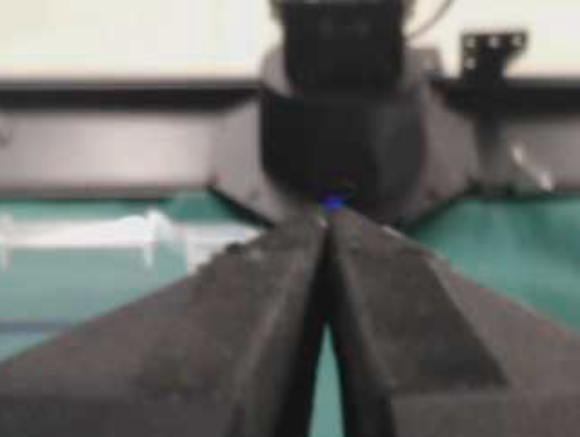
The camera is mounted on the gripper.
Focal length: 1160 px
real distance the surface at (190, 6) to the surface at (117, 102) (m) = 1.676
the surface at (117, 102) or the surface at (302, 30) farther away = surface at (117, 102)
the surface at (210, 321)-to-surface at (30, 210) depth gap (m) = 0.737
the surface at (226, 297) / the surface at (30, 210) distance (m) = 0.753
